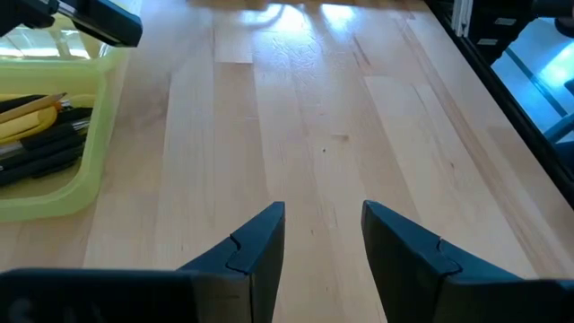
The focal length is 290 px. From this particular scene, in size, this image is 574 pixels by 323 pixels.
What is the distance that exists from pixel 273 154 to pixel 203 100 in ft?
0.34

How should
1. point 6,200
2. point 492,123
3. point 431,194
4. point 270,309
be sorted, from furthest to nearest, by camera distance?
point 492,123 → point 431,194 → point 6,200 → point 270,309

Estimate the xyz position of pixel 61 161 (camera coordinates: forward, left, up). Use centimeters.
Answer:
(24.2, 19.2, 0.3)

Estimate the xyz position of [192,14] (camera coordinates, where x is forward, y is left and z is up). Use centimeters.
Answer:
(39.7, 13.4, 20.7)

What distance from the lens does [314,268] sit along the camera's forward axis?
0.23 meters

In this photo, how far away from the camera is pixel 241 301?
5.9 centimetres

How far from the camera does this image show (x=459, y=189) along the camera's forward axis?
0.30 meters

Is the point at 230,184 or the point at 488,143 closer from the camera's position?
the point at 230,184

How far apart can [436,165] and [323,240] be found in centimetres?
16.0

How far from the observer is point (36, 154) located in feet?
0.79

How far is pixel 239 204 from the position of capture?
0.25 m

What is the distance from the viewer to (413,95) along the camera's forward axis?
37.3 centimetres

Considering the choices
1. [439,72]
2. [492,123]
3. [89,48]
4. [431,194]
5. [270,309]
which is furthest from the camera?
[439,72]

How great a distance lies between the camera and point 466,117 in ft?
1.21

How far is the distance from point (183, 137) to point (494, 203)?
1.058 ft

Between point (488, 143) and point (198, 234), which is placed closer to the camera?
point (198, 234)

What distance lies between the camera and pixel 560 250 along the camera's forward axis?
278 millimetres

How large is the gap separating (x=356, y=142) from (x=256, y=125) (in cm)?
10.8

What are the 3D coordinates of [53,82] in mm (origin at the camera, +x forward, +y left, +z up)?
(274, 225, 78)

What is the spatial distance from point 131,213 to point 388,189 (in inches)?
9.14

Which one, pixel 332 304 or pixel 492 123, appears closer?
pixel 332 304

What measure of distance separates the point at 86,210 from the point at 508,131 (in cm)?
46.8

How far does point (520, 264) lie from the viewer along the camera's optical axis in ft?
0.86
